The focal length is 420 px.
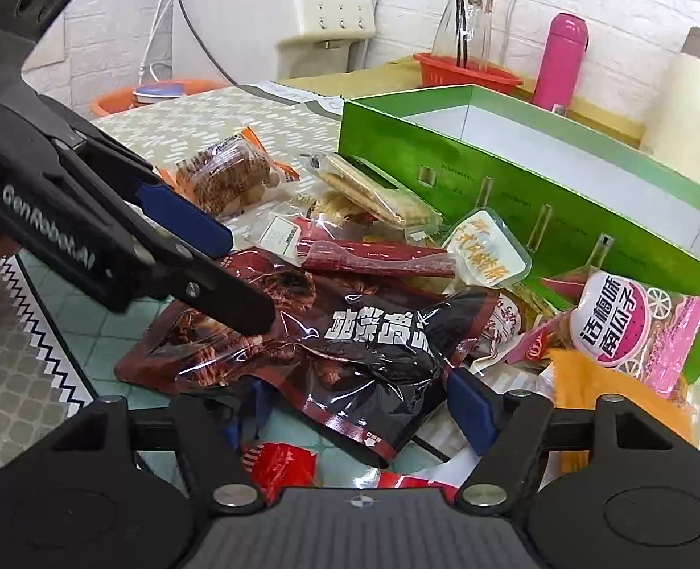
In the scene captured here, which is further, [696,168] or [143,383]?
[696,168]

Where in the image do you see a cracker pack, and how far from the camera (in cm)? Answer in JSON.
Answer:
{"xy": [372, 193], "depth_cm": 21.4}

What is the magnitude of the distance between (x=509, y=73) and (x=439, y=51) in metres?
0.129

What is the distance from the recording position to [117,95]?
71.1 centimetres

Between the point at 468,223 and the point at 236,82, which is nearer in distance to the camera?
the point at 468,223

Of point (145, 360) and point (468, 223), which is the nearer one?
point (145, 360)

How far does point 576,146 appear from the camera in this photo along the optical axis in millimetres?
354

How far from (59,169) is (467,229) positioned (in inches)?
7.09

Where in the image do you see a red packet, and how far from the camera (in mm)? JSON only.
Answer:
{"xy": [281, 461], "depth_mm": 130}

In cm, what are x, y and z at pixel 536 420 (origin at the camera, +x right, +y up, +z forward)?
(4.0, -3.0, 8.2)

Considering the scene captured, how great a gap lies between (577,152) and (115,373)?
41.0 cm

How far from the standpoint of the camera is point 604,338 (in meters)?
0.160

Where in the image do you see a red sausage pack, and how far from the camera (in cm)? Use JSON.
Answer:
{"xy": [378, 259], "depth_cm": 19.3}

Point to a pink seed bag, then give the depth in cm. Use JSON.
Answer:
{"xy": [629, 337], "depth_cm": 15.8}

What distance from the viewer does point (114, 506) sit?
4.8cm

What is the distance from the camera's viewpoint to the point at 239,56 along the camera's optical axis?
0.749m

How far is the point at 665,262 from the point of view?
0.563ft

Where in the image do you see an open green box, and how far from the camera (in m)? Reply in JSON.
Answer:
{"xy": [560, 217], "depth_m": 0.203}

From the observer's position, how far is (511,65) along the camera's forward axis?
66.1 centimetres

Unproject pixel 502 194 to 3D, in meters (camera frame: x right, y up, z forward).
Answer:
(0.084, 0.049, 0.221)

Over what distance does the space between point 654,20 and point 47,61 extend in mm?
1232

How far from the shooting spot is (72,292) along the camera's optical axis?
0.630 feet

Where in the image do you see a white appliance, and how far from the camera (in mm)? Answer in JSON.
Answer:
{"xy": [275, 11], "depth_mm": 644}
